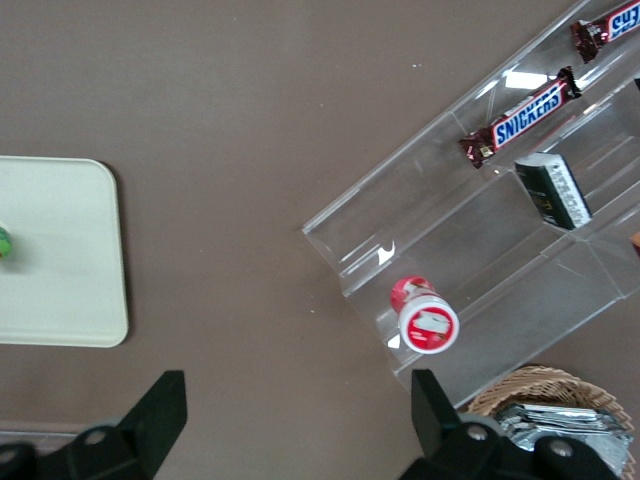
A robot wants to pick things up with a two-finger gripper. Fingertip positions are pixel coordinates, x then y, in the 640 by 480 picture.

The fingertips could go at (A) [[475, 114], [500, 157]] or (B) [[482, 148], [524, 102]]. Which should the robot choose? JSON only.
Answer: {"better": "A", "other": "too_narrow"}

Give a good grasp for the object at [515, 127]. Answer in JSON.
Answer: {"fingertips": [[499, 101], [522, 137]]}

